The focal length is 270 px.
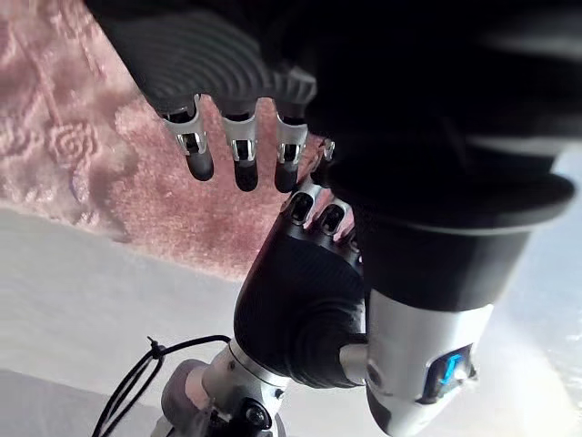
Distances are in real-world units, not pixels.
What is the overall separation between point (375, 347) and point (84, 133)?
0.30 meters

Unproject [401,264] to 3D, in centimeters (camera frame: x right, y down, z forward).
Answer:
(2.9, 1.1, 7.7)

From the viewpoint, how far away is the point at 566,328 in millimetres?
391

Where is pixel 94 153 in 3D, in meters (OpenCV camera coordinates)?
(-0.200, -0.072, 0.270)

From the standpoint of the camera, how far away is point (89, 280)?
1.369 ft

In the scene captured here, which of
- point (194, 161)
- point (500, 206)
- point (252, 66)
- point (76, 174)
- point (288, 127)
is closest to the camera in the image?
point (500, 206)

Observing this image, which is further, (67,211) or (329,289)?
(67,211)

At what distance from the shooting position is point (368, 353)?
10.8cm

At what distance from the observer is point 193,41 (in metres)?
0.07

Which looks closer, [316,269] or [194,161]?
[316,269]

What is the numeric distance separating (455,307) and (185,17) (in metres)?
0.10

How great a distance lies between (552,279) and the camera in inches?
13.53

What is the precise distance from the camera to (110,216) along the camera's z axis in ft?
1.07

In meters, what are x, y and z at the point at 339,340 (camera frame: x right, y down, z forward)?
(0.019, 0.051, 0.124)

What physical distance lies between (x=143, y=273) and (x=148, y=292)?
0.145 ft

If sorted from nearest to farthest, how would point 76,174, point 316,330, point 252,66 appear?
point 252,66 → point 316,330 → point 76,174

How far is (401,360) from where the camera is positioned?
101 millimetres

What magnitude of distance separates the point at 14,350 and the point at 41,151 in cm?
49.4

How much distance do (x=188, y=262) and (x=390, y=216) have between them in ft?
1.17

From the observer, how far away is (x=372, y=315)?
9.9 centimetres

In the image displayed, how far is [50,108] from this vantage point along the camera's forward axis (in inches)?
9.48

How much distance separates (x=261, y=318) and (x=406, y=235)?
0.10 m

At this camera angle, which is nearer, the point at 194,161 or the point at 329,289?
the point at 329,289
